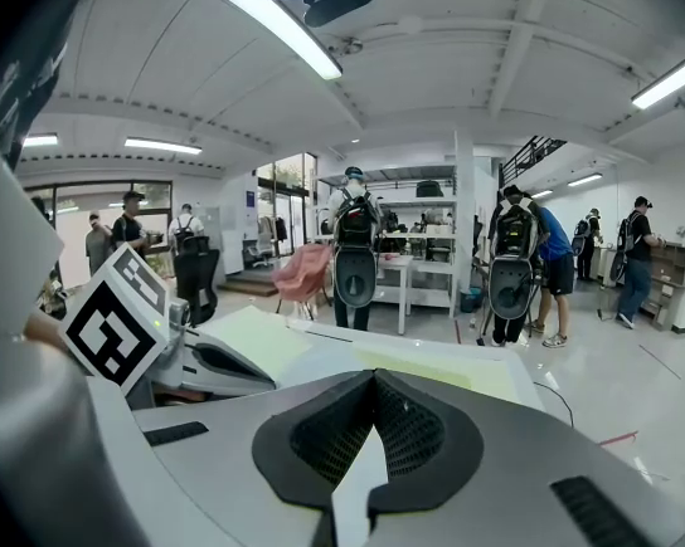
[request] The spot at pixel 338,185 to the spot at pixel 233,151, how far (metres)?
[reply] That's roughly 2.38 metres.
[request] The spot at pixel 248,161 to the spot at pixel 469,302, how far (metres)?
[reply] That's roughly 4.87 metres.
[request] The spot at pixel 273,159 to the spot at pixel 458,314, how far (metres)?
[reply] That's roughly 4.21 metres.
